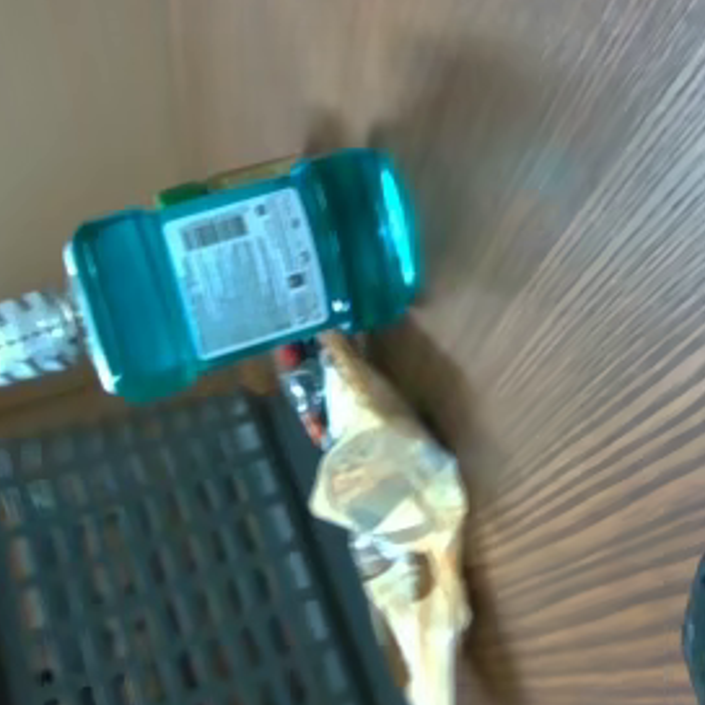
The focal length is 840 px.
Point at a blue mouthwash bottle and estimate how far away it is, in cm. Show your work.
Position in the image: (270, 260)
Edges: (170, 206), (222, 364)
Apparent span = sqrt((222 - 170)^2 + (364 - 206)^2) = 166 px
Physical span: about 6.7 cm
Distance = focal length * physical span / apparent span = 840 * 6.7 / 166 = 33.9 cm
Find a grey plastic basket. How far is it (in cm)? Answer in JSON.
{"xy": [154, 597], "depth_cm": 59.3}
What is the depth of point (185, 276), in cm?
32.9
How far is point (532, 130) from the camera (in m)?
0.23
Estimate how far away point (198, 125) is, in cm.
78.0
